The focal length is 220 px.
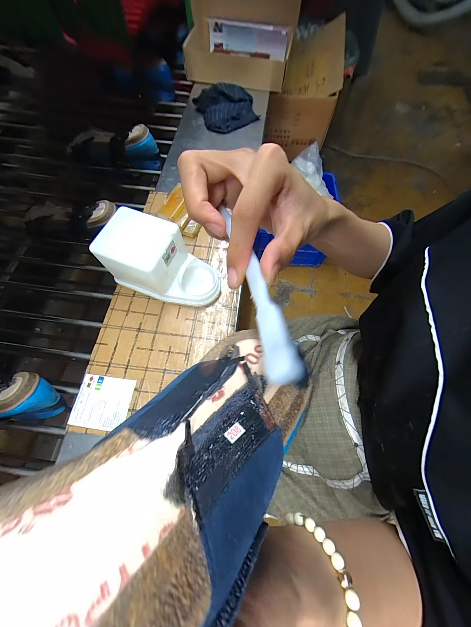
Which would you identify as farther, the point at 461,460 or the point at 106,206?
the point at 106,206

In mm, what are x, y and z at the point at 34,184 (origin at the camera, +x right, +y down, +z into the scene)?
(-579, -374, 637)

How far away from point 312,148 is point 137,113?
70.8 cm

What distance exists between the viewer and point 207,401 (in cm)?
9.9

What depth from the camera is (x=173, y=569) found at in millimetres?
54

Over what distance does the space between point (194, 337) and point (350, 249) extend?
27.1 cm

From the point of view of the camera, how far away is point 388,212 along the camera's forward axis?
63.93 inches

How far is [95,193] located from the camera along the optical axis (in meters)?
0.679

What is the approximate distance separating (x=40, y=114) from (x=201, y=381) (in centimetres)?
119.8

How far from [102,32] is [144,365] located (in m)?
1.193

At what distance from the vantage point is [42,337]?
0.708m

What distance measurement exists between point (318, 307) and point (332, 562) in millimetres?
1273

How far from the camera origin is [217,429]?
0.086m

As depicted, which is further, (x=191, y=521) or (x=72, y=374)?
(x=72, y=374)

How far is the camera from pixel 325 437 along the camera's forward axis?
1.095 feet

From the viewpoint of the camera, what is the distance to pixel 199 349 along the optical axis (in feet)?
1.248

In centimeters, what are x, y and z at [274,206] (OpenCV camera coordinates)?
(2.7, -7.5, 15.5)

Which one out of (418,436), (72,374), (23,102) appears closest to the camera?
(418,436)

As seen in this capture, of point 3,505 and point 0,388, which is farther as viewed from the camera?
point 0,388

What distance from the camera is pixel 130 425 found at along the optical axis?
0.089m

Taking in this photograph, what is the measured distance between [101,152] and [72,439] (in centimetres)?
66.3

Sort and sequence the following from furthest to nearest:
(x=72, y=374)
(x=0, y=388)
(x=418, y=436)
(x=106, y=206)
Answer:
(x=72, y=374) > (x=106, y=206) > (x=0, y=388) > (x=418, y=436)

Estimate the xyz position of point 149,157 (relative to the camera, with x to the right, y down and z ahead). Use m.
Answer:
(-0.228, -0.415, 0.585)
